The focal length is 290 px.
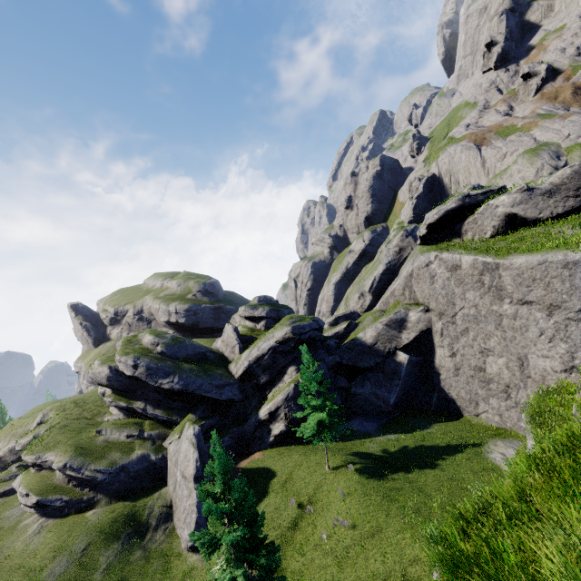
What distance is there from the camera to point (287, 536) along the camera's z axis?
827 inches

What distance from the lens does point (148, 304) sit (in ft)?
204

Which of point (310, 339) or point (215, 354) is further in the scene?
point (215, 354)

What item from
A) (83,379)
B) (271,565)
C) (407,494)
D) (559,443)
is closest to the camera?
(559,443)

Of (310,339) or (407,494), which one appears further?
(310,339)

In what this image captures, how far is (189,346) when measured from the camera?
36.0 meters

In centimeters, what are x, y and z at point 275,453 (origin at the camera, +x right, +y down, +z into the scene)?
(-152, 1658, 2956)

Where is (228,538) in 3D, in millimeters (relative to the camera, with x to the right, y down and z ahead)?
(-2575, 10283, 12031)

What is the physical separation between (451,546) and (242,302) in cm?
6598

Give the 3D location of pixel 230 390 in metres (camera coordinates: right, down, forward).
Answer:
(-6.84, 11.36, 32.91)

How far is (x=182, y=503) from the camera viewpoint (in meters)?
25.0

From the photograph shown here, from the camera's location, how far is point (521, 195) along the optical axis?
28234mm

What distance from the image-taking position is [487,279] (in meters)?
26.0

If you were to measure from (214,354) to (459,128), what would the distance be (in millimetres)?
66669

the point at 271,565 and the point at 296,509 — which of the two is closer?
the point at 271,565

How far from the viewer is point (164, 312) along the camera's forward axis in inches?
2265

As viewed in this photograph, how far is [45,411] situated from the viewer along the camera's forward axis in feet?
134

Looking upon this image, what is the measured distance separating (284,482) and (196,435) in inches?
353

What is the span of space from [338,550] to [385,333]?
21504 mm

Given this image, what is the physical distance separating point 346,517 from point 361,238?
187ft

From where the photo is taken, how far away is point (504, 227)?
2927 cm

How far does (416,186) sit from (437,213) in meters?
27.2

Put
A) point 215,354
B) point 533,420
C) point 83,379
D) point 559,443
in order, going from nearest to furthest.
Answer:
point 559,443 → point 533,420 → point 215,354 → point 83,379
